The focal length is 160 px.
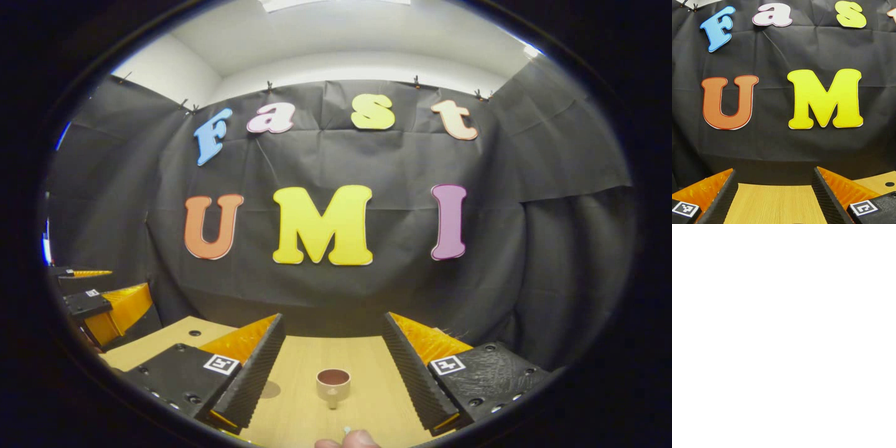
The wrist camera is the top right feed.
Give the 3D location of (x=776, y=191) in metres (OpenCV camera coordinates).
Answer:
(-0.029, 0.406, 0.609)

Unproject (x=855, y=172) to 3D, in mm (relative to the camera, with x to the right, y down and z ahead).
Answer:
(362, 345, 666)

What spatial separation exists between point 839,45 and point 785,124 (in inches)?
20.40

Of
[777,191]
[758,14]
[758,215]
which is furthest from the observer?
[758,14]

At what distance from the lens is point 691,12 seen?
73.0 centimetres

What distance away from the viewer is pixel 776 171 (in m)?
0.670

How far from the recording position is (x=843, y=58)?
671mm

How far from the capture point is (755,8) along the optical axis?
28.37 inches

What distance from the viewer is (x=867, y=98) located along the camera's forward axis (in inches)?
26.11

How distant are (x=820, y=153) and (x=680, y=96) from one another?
0.763 metres

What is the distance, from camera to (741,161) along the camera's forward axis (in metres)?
0.671

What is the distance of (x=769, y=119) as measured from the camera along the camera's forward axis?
0.686 m

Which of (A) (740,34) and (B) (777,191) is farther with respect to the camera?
(A) (740,34)

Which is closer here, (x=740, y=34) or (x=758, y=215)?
(x=758, y=215)

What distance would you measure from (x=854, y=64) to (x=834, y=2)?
492 millimetres

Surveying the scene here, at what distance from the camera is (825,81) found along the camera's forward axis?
2.206ft

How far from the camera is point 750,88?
69.8 cm

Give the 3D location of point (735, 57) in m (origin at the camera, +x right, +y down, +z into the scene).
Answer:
(-0.247, -0.319, 0.723)

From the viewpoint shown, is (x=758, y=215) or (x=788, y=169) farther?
(x=788, y=169)

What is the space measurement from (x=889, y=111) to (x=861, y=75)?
24.6 cm

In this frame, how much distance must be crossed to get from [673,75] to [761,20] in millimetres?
591

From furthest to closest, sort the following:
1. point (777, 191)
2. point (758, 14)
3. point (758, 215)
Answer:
1. point (758, 14)
2. point (777, 191)
3. point (758, 215)

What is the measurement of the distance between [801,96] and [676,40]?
84.6 cm
